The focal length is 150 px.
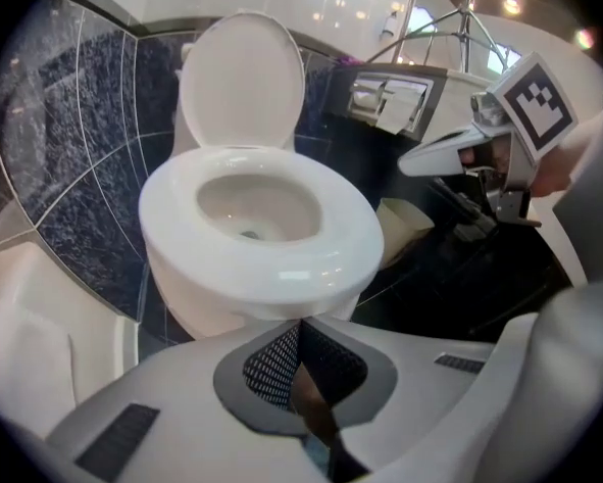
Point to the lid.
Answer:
(242, 80)

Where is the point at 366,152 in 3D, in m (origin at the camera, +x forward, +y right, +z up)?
(0.757, 0.367, 0.497)

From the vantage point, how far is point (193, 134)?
307 mm

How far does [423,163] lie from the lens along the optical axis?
127 mm

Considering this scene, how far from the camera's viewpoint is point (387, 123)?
0.366 metres

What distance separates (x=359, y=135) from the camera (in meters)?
0.726

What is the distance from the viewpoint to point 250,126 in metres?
0.368

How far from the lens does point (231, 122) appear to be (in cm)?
34.0

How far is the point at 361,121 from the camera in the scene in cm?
45.7

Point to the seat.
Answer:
(284, 270)

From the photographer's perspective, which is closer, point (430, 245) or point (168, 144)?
point (168, 144)

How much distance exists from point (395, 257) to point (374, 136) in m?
0.633

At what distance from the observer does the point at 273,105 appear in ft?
1.182

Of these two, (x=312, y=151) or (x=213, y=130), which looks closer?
(x=213, y=130)

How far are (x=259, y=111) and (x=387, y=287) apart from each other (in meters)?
0.899

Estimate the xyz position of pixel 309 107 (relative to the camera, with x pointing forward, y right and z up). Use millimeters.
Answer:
(587, 40, 628)

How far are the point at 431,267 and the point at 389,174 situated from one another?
51.1 cm

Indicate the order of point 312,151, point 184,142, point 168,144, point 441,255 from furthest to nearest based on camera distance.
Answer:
point 312,151
point 441,255
point 168,144
point 184,142

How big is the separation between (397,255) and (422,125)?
55.5 centimetres
